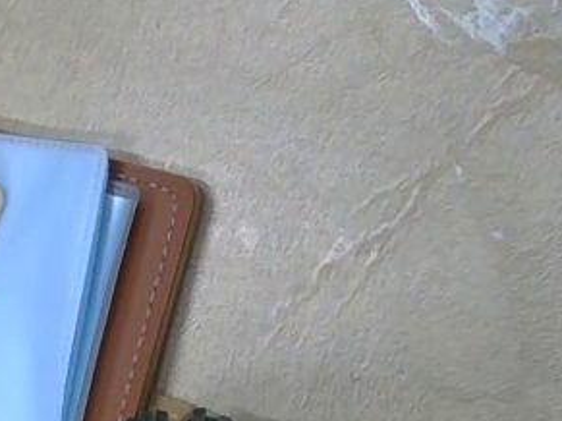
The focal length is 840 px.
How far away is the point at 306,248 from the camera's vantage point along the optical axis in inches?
5.93

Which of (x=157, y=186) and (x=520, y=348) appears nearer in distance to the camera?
(x=520, y=348)

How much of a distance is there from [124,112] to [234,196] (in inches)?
1.17

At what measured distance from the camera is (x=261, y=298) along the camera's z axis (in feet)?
0.501

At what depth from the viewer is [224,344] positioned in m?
0.154

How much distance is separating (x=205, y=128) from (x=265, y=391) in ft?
0.165

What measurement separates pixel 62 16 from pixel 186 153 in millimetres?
43

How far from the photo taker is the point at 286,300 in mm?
151

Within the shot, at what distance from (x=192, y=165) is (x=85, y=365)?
0.043m

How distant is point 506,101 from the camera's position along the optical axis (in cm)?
14.1

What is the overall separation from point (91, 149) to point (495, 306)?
0.081 metres

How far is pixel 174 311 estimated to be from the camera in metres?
0.158

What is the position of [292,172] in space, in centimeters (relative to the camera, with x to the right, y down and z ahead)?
(0.2, -0.7, 15.3)

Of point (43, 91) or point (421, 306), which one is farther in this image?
point (43, 91)

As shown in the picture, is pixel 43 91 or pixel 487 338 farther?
pixel 43 91

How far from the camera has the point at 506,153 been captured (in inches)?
5.53

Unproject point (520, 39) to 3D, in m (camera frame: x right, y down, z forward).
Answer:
(0.038, -0.027, 0.142)

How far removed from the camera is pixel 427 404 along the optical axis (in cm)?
14.1

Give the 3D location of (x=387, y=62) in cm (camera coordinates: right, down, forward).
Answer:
(1.8, -2.5, 14.9)

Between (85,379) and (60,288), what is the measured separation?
1.8 centimetres

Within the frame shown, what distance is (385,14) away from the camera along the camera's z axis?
0.150 meters
